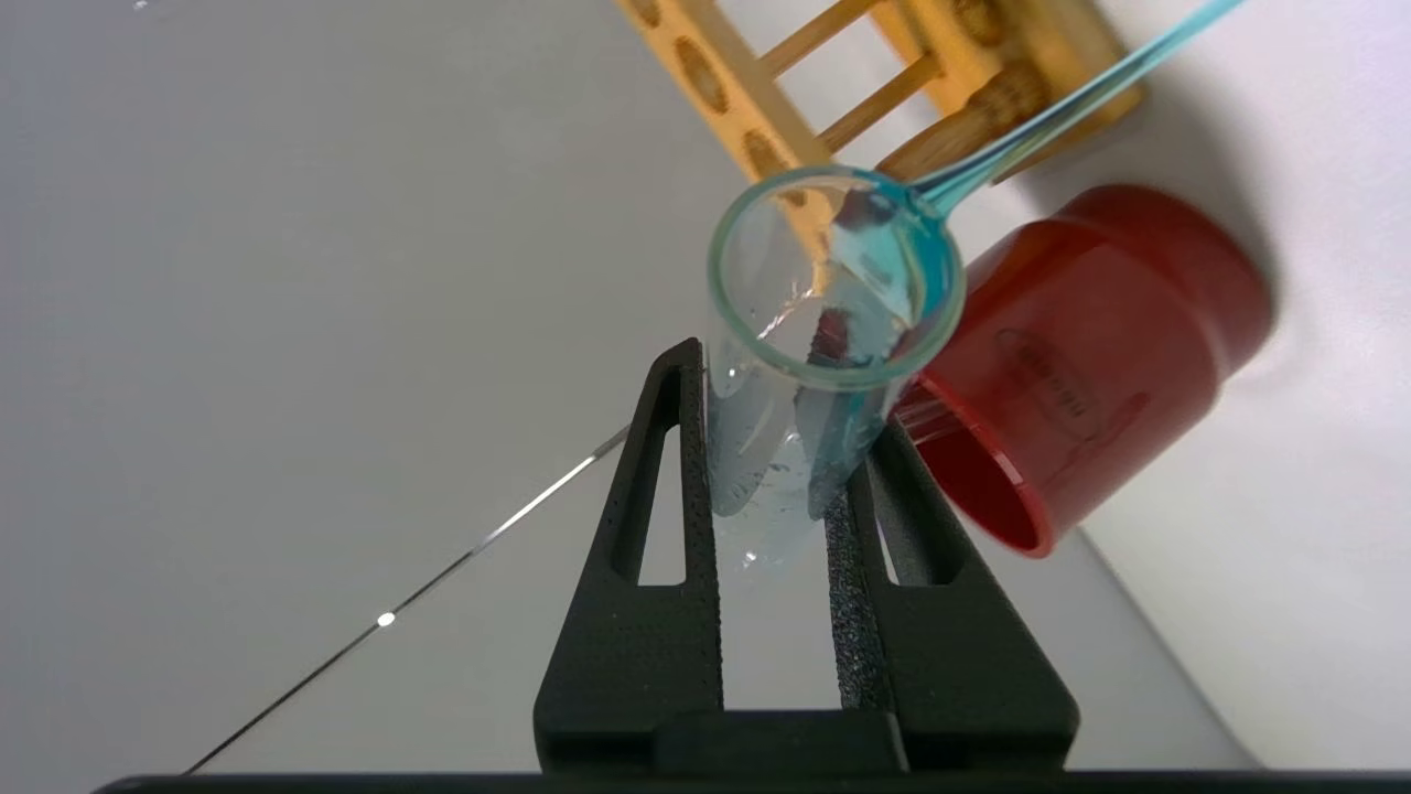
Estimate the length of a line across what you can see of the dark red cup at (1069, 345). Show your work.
Real size ≈ 7.5 cm
Endpoints: (986, 251), (1162, 450)
Apparent size = √((1162 − 986)² + (450 − 251)²) = 266 px
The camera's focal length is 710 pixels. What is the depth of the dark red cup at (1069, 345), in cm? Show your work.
Depth = focal length × real size ÷ apparent size = 710 × 7.5 ÷ 266 = 20.0 cm
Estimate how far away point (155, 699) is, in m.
0.38
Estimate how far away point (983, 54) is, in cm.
20.5
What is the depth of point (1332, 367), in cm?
19.9
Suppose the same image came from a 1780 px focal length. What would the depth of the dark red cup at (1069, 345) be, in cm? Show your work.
Depth = focal length × real size ÷ apparent size = 1780 × 7.5 ÷ 266 = 50.2 cm
